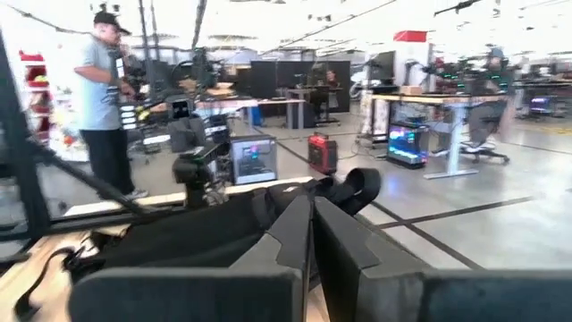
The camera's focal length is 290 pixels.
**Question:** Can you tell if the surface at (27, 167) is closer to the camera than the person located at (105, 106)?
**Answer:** yes

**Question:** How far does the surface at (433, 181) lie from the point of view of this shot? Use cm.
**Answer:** I'd estimate 297.6 centimetres.

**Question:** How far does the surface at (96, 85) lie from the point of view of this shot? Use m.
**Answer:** Somewhere near 2.063 metres.

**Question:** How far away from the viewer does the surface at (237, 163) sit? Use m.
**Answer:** Estimated at 2.937 metres.

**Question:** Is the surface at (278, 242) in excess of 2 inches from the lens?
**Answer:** yes

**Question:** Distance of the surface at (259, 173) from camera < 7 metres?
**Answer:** yes

